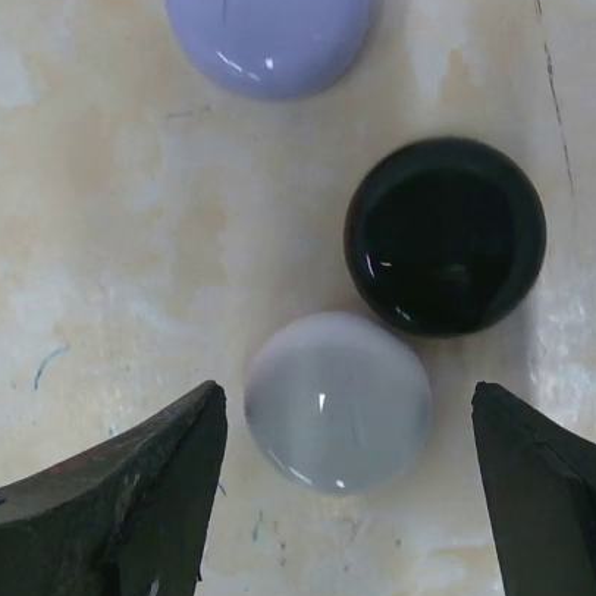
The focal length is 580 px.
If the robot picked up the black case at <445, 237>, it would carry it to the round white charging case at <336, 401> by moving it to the left in the frame.
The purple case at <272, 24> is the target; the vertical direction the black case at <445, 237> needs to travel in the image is up.
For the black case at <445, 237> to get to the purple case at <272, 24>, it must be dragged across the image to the left.
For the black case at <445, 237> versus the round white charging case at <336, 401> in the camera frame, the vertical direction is up.
